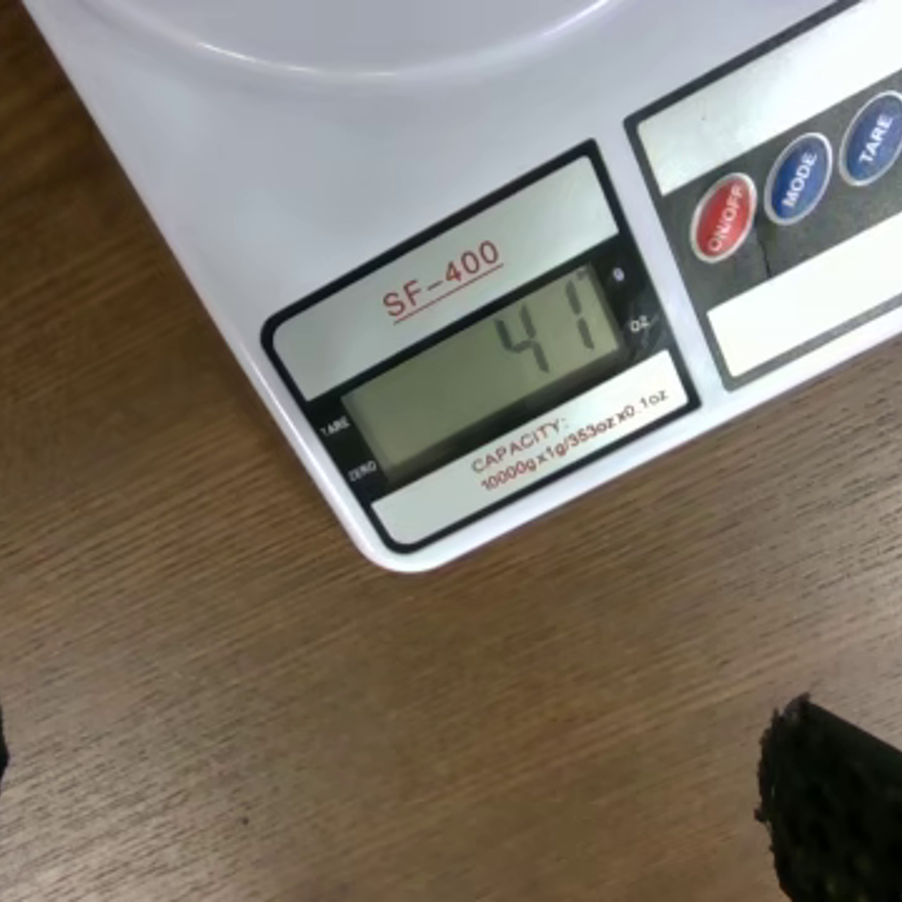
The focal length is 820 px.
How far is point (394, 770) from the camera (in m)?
0.201
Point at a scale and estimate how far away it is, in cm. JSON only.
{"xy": [549, 221], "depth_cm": 14.5}
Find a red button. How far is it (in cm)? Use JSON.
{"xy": [722, 224], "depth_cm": 14.7}
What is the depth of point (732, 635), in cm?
19.2
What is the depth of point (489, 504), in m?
0.164
